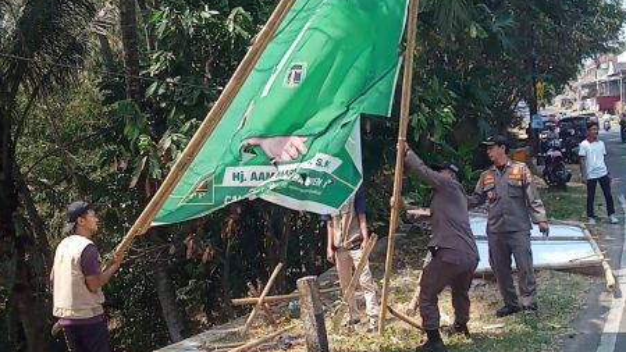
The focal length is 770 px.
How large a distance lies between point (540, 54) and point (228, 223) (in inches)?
713

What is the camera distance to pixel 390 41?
608cm

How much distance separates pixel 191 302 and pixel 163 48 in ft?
15.8

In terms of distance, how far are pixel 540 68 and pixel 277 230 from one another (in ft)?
61.2

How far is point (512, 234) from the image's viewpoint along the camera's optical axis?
24.8ft

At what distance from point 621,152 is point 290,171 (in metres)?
28.5

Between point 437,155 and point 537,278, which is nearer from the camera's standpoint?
point 537,278

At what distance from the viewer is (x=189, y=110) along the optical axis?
10.1 metres

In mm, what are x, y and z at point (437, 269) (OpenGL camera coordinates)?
(1053, -788, -6553)

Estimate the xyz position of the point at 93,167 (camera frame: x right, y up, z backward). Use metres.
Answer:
(-3.56, 0.14, -12.56)

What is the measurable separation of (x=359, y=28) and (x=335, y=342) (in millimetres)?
2887

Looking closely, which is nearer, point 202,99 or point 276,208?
point 202,99

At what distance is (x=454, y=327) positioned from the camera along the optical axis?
7.13 meters

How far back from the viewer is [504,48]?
42.6ft

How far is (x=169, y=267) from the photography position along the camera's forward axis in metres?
12.3

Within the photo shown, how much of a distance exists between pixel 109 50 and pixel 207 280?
13.4 ft

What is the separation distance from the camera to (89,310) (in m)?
5.38

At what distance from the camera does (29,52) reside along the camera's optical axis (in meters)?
9.93

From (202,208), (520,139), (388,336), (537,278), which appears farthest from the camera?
(520,139)

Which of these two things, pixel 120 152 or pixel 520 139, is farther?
pixel 520 139

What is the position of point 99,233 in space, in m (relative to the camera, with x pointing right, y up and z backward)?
(-3.44, -0.92, -12.44)

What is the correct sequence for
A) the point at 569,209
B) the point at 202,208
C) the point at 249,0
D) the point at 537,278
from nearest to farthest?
1. the point at 202,208
2. the point at 537,278
3. the point at 249,0
4. the point at 569,209

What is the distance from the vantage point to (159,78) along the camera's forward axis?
34.0ft
